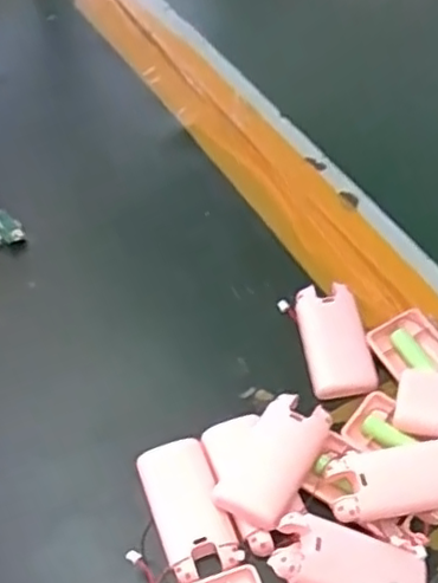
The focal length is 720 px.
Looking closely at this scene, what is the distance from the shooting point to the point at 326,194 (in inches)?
23.79

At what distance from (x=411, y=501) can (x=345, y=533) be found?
0.167ft

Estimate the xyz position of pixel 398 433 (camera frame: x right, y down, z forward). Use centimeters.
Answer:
(12.0, 9.5, 46.4)

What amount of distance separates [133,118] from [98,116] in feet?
0.106

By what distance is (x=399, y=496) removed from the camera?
42.0 cm

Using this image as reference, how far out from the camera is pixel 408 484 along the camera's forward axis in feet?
1.386

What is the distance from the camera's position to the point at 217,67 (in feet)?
2.314

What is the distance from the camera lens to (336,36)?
97.3 cm

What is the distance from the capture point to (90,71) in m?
0.735

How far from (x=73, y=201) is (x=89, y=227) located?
0.097 feet

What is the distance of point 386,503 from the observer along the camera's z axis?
0.418 meters

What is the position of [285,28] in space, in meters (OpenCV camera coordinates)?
(0.087, -0.310, 0.982)

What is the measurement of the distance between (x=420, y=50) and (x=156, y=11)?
1.073ft

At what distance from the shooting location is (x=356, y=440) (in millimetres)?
465

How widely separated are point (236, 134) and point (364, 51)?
0.387 metres

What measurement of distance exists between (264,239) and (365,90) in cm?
44.1

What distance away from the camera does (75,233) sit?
2.014 ft

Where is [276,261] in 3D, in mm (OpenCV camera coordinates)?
(46, -19, 573)
